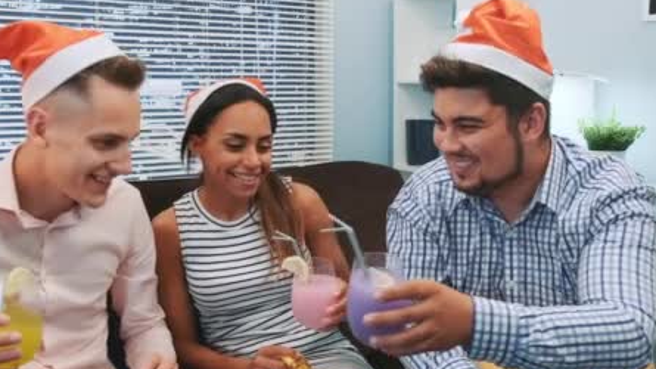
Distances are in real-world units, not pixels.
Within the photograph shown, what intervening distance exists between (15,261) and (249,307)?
679 millimetres

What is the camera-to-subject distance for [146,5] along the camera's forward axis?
3.00 metres

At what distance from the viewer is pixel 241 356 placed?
1977mm

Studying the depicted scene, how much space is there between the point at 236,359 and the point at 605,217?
1015 mm

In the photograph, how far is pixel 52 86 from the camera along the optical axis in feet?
4.99

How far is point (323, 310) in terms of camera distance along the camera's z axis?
160 cm

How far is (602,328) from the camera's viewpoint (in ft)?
3.95

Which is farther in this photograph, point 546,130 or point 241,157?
point 241,157

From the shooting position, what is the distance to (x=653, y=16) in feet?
9.90

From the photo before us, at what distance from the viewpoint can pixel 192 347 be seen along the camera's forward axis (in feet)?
6.40

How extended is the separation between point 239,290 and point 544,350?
39.1 inches

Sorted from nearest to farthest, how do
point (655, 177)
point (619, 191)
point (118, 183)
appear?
point (619, 191)
point (118, 183)
point (655, 177)

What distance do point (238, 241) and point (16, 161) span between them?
66 centimetres

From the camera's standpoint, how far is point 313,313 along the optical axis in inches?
65.0

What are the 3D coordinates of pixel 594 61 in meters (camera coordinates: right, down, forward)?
(1.22, -0.56, 3.27)

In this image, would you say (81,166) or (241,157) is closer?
(81,166)

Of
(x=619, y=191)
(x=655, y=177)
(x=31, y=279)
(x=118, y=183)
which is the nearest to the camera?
(x=31, y=279)

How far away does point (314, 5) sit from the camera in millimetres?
3481

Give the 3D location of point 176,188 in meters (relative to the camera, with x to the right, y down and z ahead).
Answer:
(-0.50, 0.01, 2.33)

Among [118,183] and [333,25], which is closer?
[118,183]

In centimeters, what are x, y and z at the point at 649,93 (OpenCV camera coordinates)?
(137, -39, 307)

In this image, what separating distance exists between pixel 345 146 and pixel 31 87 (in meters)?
2.21

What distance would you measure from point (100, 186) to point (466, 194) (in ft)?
2.63
